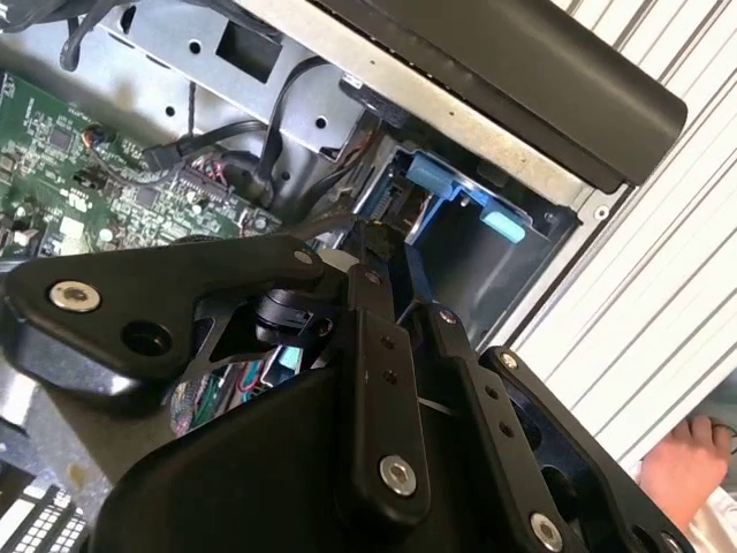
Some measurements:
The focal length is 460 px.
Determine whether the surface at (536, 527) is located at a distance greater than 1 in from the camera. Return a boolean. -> True
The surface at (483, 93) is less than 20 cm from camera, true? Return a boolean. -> True
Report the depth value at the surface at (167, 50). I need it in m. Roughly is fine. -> Roughly 0.19 m.
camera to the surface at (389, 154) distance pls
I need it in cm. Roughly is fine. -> Roughly 16 cm.
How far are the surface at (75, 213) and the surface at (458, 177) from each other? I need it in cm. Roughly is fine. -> Roughly 26 cm.
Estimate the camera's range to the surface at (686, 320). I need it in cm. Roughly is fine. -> Roughly 37 cm.
